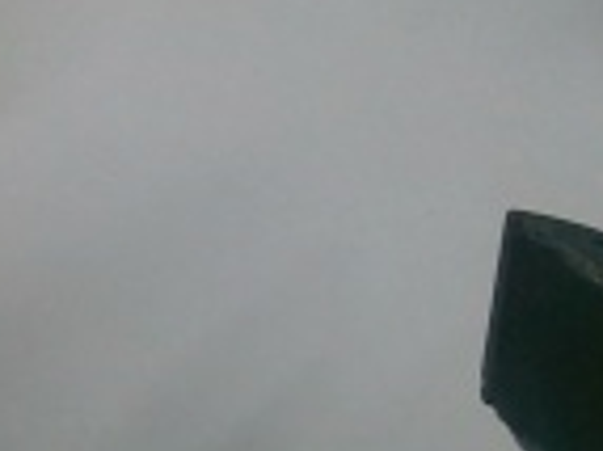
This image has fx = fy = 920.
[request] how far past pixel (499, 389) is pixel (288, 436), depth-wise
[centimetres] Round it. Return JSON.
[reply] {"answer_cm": 9}
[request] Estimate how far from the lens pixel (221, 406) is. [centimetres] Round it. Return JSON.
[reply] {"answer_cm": 19}
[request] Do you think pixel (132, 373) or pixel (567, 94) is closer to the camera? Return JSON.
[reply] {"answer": "pixel (132, 373)"}
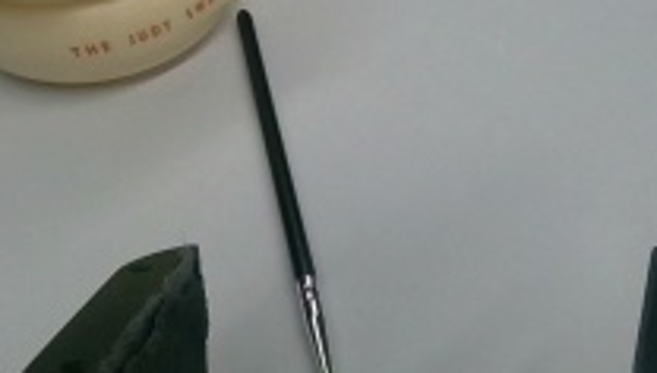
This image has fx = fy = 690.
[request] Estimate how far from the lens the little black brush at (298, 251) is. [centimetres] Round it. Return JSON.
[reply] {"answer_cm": 19}
